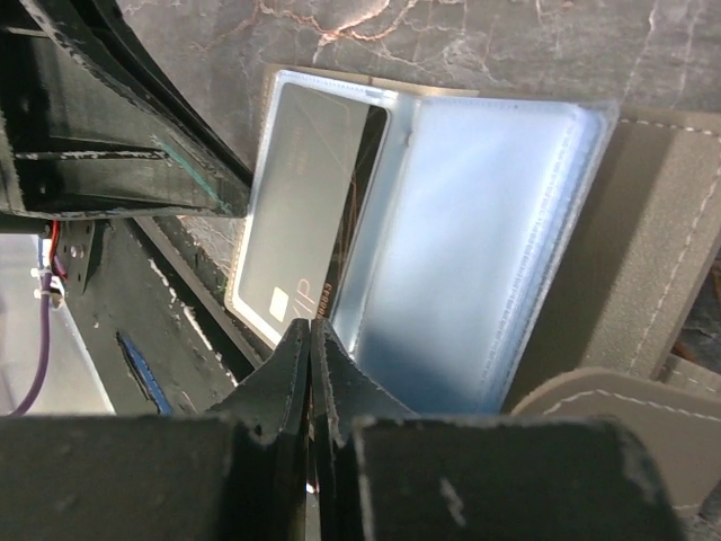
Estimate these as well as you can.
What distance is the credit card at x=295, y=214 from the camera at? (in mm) I'd say 167 mm.
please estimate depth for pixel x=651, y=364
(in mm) The camera is 98 mm from pixel x=651, y=364.
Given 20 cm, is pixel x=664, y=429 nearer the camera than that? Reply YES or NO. YES.
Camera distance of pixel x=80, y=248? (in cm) Around 33.0 cm.
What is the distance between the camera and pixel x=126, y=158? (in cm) Close to 16.5 cm.
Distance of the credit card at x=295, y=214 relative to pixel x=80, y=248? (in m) ~0.241 m
